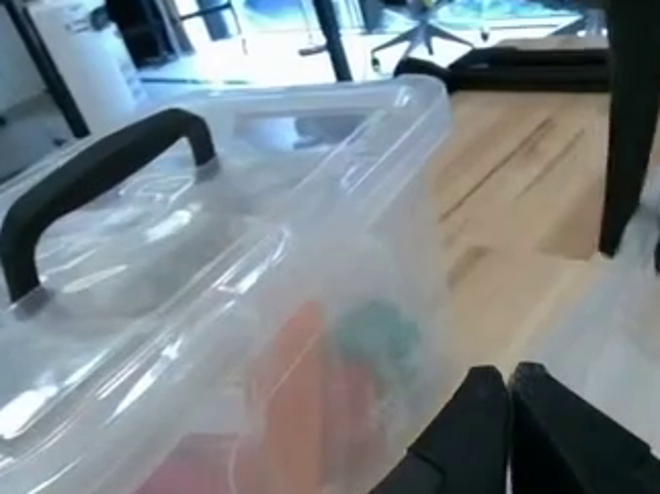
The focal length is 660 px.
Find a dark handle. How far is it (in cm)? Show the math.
Pixel: (101, 185)
Edges: (0, 260), (201, 118)
Size in the image = √((201 − 0)² + (260 − 118)²) = 246 px
Real size ≈ 9.6 cm
Depth = focal length × real size ÷ size in the image = 660 × 9.6 ÷ 246 = 25.8 cm
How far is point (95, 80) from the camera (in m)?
1.473
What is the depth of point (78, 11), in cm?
141.3
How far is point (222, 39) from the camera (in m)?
5.023
